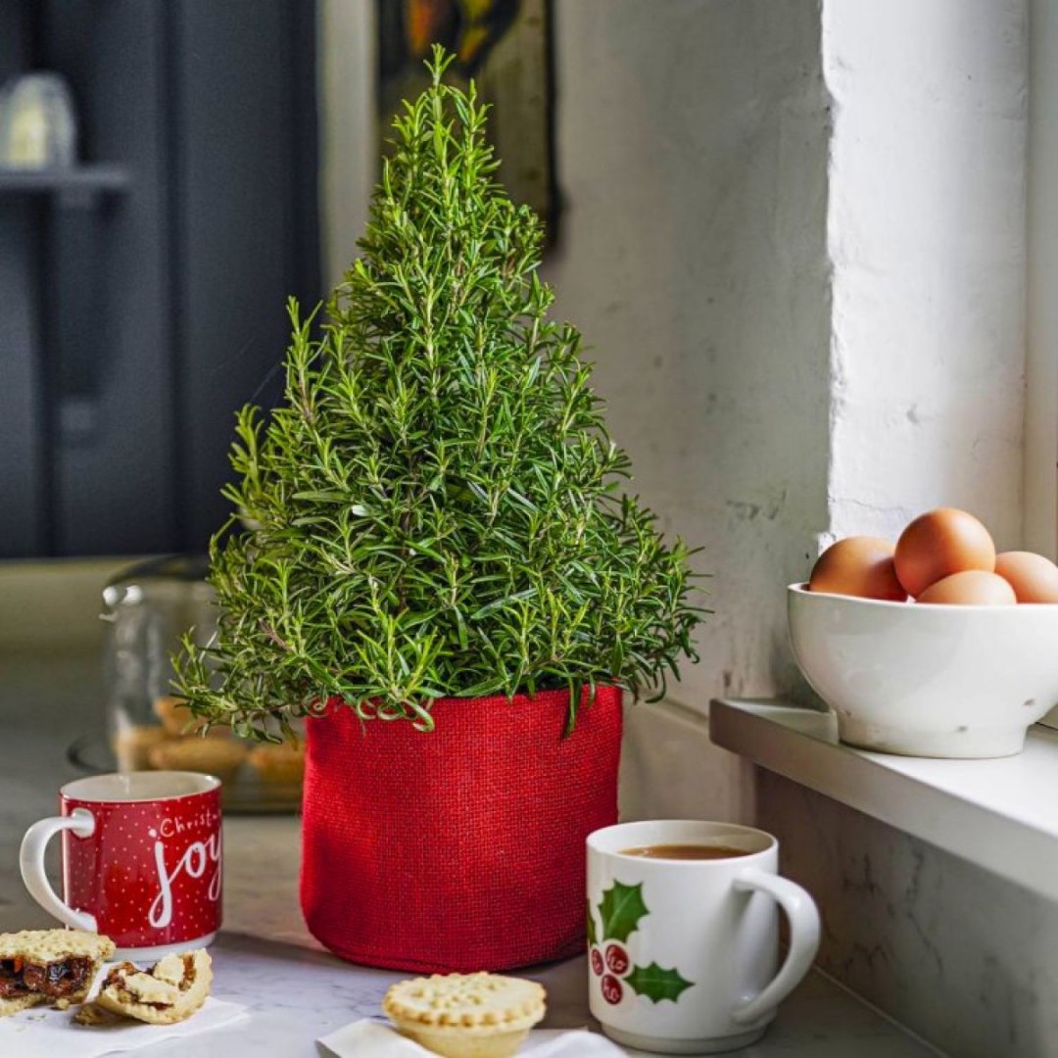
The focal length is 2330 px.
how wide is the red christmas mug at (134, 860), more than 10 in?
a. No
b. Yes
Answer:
a.
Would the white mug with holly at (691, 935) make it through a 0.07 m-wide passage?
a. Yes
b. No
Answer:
b.
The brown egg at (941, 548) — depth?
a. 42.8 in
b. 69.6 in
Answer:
a.
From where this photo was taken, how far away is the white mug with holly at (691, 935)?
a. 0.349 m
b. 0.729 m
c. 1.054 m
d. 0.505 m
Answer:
c.
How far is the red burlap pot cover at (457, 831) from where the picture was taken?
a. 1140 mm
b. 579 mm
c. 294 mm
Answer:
a.
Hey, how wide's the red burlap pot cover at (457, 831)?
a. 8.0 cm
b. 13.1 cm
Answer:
b.
